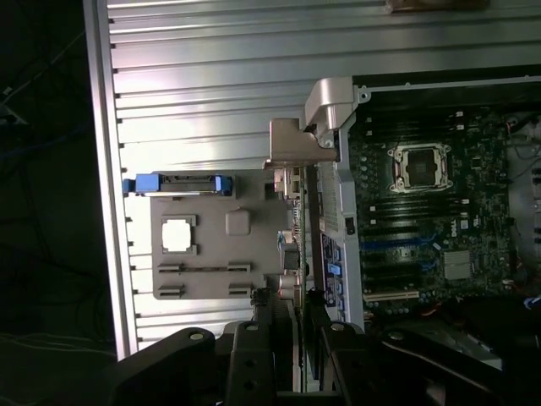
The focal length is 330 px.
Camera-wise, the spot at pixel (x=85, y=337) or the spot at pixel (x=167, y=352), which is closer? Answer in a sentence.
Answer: The spot at pixel (x=167, y=352) is the nearer one.
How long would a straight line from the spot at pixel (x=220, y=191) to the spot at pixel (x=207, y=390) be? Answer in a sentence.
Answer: My estimate is 31.2 cm.
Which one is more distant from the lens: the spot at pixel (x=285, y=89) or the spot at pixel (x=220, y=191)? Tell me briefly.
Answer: Probably the spot at pixel (x=285, y=89).
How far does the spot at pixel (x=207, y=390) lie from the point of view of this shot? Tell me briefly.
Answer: 10.4 cm from the camera.
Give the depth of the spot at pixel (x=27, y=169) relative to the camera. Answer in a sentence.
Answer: It's roughly 135.7 cm from the lens.
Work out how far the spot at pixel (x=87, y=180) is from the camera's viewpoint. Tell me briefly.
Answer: Depth: 135.5 cm.
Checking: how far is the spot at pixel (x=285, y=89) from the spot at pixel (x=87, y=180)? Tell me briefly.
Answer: Somewhere around 112.8 cm.
